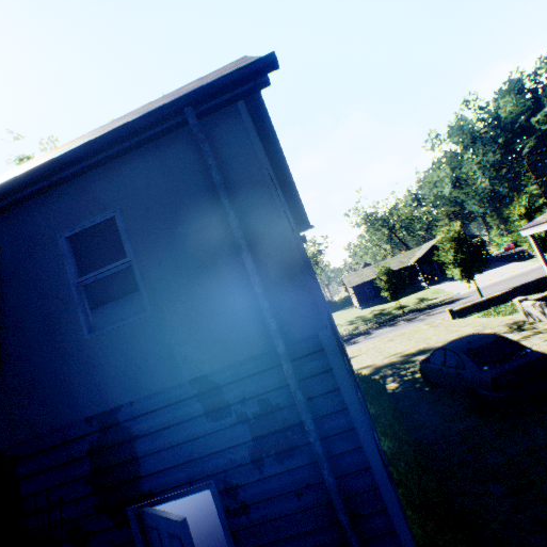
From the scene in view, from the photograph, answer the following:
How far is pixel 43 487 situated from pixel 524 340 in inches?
615

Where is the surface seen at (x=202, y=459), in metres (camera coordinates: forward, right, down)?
(4.38, -0.90, 2.32)

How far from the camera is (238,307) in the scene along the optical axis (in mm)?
4412

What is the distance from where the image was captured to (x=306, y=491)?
4.16 m

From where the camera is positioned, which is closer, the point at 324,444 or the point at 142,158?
the point at 324,444

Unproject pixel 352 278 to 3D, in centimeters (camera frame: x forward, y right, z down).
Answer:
(6061, 1389, 82)

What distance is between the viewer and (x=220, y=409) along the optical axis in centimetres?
437

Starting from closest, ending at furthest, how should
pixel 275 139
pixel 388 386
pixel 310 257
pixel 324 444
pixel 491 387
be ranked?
pixel 324 444
pixel 491 387
pixel 275 139
pixel 388 386
pixel 310 257

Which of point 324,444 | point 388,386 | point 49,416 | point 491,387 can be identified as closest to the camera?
point 324,444

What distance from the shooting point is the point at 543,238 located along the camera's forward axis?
91.8 feet

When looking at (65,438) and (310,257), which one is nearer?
(65,438)

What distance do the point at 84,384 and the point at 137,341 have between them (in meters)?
0.95

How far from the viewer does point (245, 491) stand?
14.0 feet

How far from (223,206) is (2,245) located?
11.3 ft

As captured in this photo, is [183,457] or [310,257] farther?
[310,257]

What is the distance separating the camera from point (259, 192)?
4.46 metres

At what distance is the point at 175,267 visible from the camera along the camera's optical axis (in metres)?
4.58

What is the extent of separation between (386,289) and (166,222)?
38.4m

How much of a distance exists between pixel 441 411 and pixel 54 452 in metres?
9.88

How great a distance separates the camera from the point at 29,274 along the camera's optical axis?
4920mm

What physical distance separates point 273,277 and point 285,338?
2.53 ft

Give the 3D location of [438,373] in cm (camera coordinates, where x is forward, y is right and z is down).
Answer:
(1104, 522, 314)

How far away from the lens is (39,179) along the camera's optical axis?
459 centimetres
